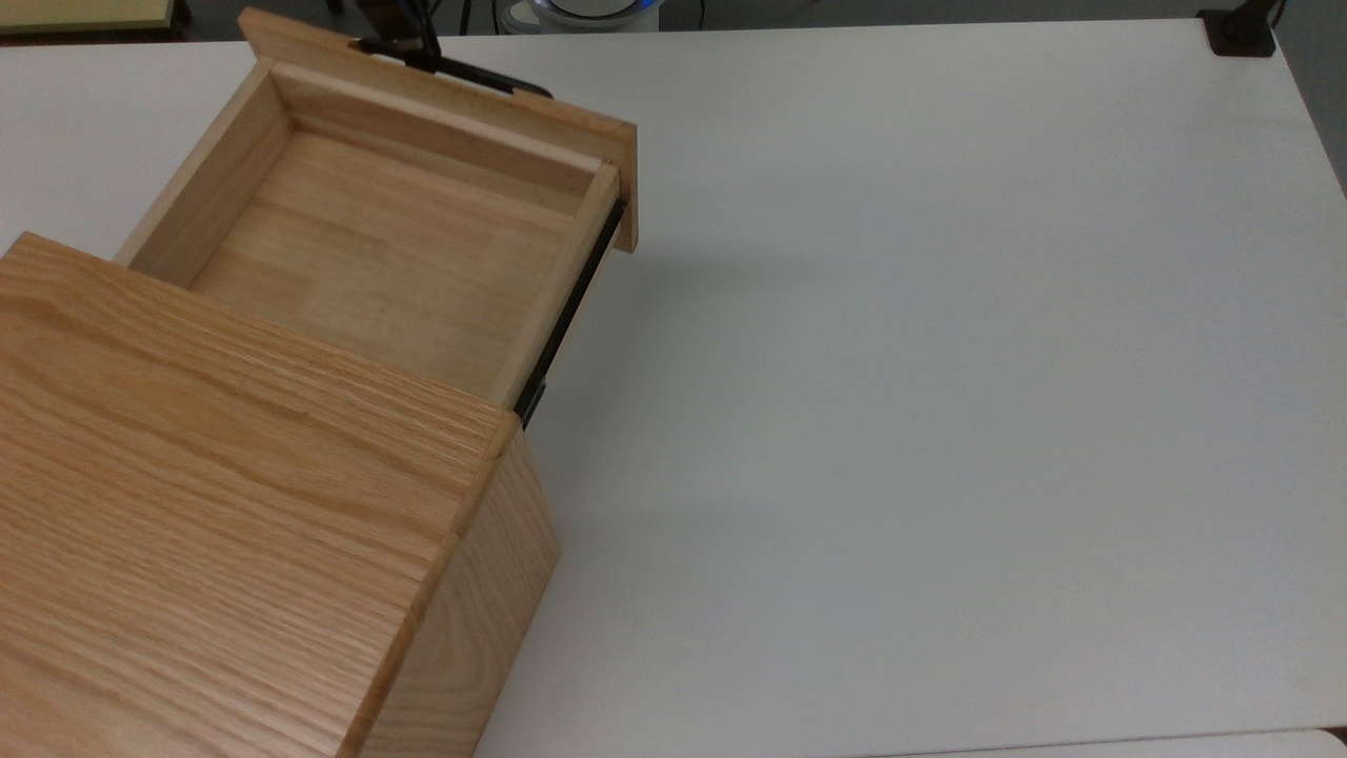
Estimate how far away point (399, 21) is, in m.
0.641
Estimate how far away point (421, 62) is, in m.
0.700
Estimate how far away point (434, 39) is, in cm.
71.8
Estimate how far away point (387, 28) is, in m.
0.661
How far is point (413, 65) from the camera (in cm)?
70.2
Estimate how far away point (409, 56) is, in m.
0.695
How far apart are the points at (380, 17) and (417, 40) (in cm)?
5.2
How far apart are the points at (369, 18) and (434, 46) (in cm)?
9.2
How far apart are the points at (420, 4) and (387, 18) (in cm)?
7.0
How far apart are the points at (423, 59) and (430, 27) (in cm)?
3.0
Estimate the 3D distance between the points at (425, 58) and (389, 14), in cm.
6.8
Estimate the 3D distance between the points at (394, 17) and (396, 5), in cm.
1.7
